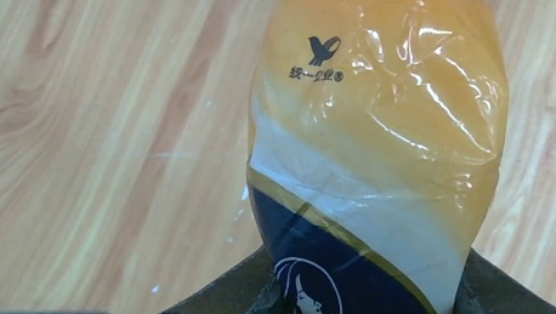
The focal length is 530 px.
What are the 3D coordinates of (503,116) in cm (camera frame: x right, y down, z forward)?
(3.5, -0.6, 7.8)

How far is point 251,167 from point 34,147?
0.27 m

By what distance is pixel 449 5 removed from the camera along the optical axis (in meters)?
0.08

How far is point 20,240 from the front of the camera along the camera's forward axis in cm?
31.7

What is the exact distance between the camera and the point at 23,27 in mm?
338

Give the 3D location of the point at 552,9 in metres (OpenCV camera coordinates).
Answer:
(0.151, -0.082, 0.267)

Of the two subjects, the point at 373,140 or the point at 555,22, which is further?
the point at 555,22

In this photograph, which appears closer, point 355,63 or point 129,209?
point 355,63

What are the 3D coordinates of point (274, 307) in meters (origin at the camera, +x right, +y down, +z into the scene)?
(0.000, 0.024, 0.085)

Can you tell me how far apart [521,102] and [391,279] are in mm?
222

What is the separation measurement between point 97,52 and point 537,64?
24.9cm

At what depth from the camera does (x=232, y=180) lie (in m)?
0.29

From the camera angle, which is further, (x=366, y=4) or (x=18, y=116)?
(x=18, y=116)

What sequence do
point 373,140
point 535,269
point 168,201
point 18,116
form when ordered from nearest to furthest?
point 373,140
point 535,269
point 168,201
point 18,116

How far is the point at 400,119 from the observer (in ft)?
0.25

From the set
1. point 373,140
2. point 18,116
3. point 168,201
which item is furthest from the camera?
point 18,116

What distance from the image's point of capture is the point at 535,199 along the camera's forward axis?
10.05 inches

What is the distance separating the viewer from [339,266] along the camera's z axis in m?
0.08

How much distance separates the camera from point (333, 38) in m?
0.08

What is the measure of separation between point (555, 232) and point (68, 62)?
0.943ft

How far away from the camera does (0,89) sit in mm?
335

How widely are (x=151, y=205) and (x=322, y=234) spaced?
0.769 ft

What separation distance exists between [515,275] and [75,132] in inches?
9.97
